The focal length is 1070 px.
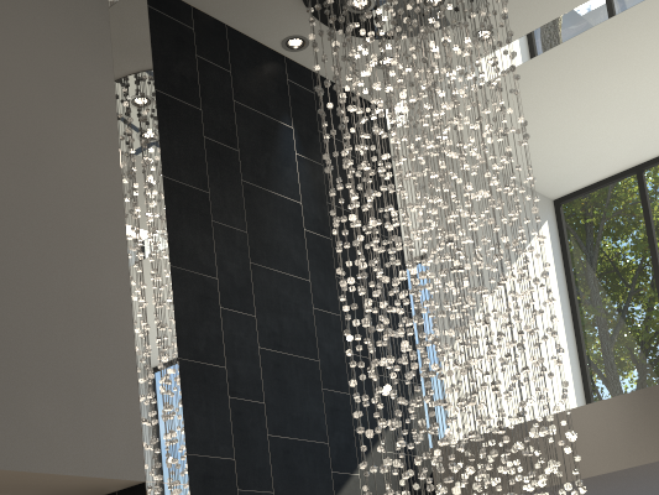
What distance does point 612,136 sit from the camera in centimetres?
946

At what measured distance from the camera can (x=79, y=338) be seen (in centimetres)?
562

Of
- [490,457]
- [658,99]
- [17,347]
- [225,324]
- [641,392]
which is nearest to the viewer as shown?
[17,347]

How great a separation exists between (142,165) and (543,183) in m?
4.84

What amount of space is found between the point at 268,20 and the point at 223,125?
0.86 m

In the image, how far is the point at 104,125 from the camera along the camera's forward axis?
6.31 m

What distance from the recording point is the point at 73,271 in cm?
576

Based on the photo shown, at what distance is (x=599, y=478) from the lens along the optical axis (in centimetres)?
712

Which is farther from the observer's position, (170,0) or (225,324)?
(170,0)

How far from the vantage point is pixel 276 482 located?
6316 mm

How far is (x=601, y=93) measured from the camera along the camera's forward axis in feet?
28.8

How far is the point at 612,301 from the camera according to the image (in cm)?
985

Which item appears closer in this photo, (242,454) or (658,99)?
(242,454)

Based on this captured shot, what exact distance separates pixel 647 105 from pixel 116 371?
531 centimetres

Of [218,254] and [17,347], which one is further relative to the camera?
[218,254]

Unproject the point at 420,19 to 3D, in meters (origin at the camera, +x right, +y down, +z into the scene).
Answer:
(0.58, -1.39, 7.09)

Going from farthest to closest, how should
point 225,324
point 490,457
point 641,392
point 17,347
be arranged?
point 641,392
point 225,324
point 490,457
point 17,347

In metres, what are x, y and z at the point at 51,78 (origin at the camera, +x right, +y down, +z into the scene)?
(-1.49, -0.87, 6.14)

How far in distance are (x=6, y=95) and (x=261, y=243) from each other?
182 cm

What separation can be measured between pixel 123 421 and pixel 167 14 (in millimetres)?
2723

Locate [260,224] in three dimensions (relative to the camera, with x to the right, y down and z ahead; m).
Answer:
(-0.44, -0.13, 7.05)

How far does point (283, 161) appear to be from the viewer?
7.46 metres

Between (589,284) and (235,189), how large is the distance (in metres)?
4.37
